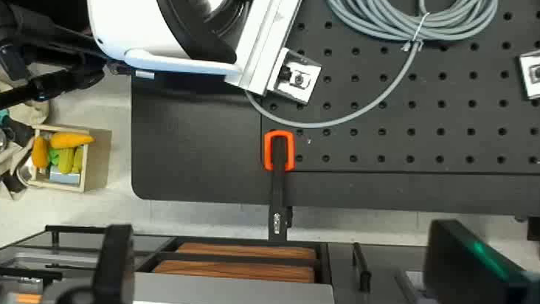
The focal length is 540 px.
[request] Which sits further from the lens, the surface at (326, 133) or the surface at (52, 38)?
[reply] Looks like the surface at (326, 133).
[request] which of the surface at (170, 85) and the surface at (343, 235) does the camera see from farther away
[reply] Farther: the surface at (343, 235)
[request] Could you estimate how far the surface at (489, 35) is from the camera?
[reply] 53.3 cm from the camera.
